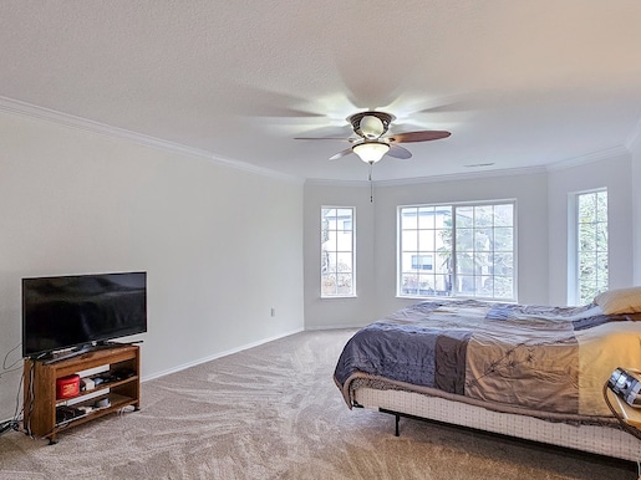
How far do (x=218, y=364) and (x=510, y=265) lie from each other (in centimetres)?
431

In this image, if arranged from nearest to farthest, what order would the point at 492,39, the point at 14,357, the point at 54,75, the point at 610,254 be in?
the point at 492,39 < the point at 54,75 < the point at 14,357 < the point at 610,254

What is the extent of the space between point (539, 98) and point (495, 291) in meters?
3.67

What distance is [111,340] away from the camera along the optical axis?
3713 millimetres

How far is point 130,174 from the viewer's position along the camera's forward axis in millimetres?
4173

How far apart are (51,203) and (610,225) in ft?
18.9

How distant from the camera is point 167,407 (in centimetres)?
359

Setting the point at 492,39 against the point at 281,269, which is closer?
the point at 492,39

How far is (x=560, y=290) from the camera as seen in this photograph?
17.1 ft

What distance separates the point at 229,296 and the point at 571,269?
4504mm

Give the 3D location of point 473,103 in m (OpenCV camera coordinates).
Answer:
(1.20, -1.06, 3.09)

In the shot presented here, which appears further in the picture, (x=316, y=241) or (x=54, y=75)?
(x=316, y=241)

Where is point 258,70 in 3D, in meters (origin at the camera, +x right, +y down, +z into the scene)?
(-0.38, -1.06, 2.58)

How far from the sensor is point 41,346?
3.06 meters

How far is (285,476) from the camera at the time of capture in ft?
8.07

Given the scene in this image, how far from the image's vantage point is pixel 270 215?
6.00 metres

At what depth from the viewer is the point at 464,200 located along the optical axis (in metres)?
6.12

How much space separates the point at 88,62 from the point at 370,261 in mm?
5055

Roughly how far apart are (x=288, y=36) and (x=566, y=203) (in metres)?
4.60

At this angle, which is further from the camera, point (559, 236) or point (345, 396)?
point (559, 236)

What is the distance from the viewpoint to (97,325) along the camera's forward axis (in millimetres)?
3412

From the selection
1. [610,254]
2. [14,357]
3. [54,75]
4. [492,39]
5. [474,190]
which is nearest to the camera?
[492,39]

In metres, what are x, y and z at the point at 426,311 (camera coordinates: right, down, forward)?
(1.04, 0.70, 3.88)
